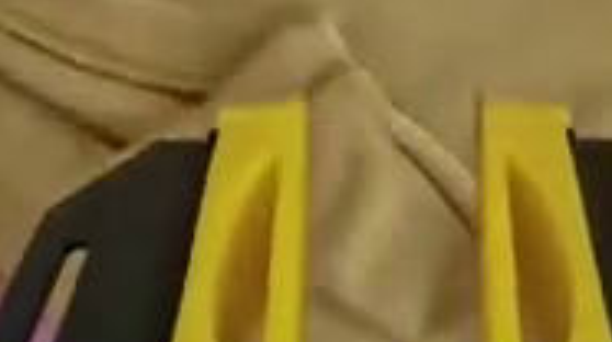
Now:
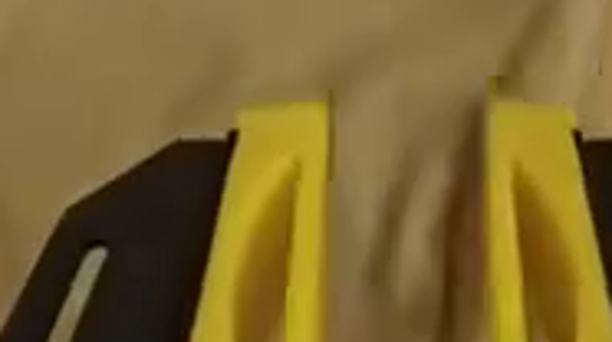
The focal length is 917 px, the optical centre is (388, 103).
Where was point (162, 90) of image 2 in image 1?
[377, 76]
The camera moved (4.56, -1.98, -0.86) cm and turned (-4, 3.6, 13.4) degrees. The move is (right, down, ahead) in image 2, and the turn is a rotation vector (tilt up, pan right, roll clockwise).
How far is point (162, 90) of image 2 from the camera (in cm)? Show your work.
Match in image 1: (377, 76)
Lens distortion: small
With the camera's turn undone = (377, 76) rotated by (4, -3.6, -13.4) degrees = (306, 22)
Disparity in x = 306 − 162 = 144 px
Pixels from centre = 306 − 388 = -82 px
Depth = (focal length × move right − pixels from centre × move ahead) ÷ disparity = (917 × 4.56 − (-82) × (-0.86)) ÷ 144 = (4181.52 − 70.52) ÷ 144 = 4111 ÷ 144 = 28.5 cm
